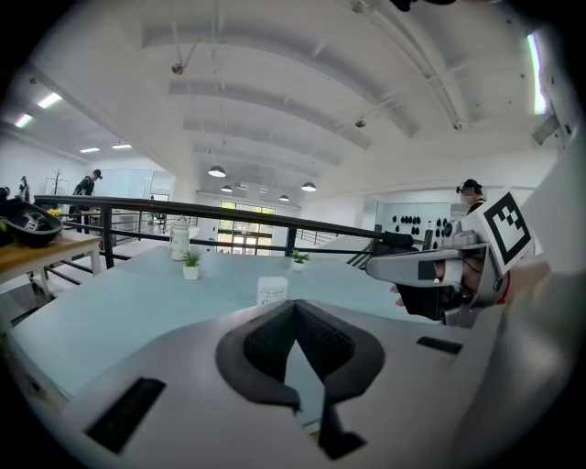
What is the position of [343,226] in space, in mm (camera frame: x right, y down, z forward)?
(444, -77, 1193)

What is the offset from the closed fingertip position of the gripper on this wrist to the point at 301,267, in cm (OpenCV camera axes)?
(2.9, 10.3, 53.8)

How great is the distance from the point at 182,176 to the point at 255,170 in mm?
2985

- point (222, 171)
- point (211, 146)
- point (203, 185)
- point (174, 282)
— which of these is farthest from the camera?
point (203, 185)

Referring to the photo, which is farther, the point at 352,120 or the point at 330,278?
the point at 352,120

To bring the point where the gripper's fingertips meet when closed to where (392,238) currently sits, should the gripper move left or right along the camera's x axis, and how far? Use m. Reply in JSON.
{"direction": "right", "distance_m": 1.074}

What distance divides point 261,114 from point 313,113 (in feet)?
4.503

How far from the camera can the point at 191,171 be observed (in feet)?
15.025

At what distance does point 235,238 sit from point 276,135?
517.6 centimetres

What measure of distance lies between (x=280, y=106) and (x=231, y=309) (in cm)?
397.9

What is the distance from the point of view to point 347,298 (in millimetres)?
440

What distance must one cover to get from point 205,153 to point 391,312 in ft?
21.243

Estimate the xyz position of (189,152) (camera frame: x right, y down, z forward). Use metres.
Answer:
(-3.824, -3.052, 3.938)

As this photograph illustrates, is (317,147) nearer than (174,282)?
No

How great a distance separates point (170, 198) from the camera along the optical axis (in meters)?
3.756

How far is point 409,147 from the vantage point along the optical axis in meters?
2.542

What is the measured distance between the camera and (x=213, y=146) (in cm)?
411.6

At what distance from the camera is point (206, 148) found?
4216 millimetres

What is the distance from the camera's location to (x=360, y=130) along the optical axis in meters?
3.091

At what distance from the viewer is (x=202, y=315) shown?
0.815 feet

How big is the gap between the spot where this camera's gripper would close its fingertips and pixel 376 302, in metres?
0.454

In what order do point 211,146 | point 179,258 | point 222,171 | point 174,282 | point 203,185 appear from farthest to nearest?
1. point 203,185
2. point 211,146
3. point 222,171
4. point 179,258
5. point 174,282

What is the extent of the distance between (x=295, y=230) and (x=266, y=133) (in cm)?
426.3

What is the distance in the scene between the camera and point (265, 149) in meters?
4.487

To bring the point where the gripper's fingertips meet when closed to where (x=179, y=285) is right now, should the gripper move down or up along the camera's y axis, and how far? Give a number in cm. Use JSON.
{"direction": "down", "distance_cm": 9.6}

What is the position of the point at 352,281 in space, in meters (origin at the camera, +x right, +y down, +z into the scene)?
(0.273, 0.219, 0.606)
